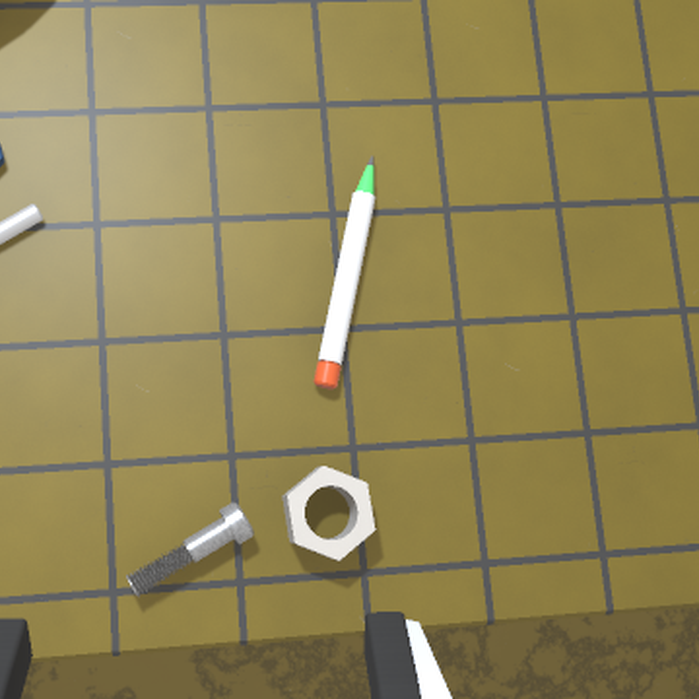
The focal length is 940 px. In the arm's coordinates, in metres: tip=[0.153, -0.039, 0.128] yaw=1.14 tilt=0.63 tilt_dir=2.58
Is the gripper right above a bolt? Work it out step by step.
Bolt: pixel (195, 548)
Going straight down, the gripper lands at: (182, 563)
Offset right in the image ≈ 0.005 m
Offset up in the image ≈ 0.006 m
Image right, in the arm's axes = (cos(yaw), sin(yaw)) = (cos(1.14), sin(1.14)) = (0.418, 0.909)
Image up, in the arm's axes = (-sin(yaw), cos(yaw)) = (-0.909, 0.418)
Move = offset right · image right + offset up · image up = 0.005 · (0.418, 0.909) + 0.006 · (-0.909, 0.418) = (-0.003, 0.007) m
Target = tip + move = (0.153, -0.039) + (-0.003, 0.007) = (0.150, -0.032) m
Length of the move = √((-0.003)² + 0.007²) = 0.008 m
Lined up (within 0.02 m)? 0.008 < 0.02, so yes
